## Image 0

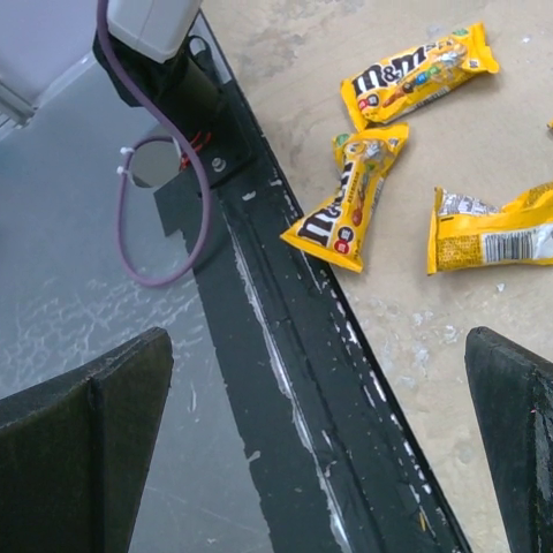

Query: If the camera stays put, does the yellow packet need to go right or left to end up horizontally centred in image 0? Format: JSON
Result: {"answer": "left"}
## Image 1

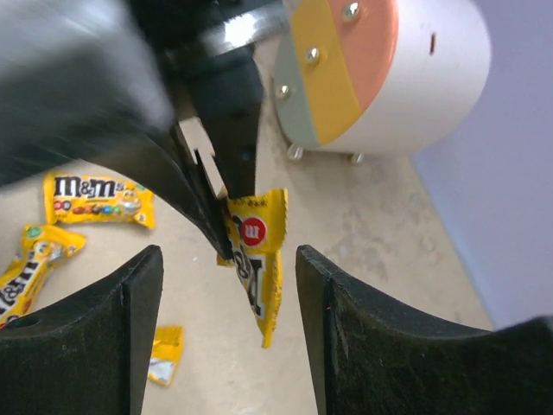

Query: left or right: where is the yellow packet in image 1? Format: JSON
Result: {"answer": "left"}
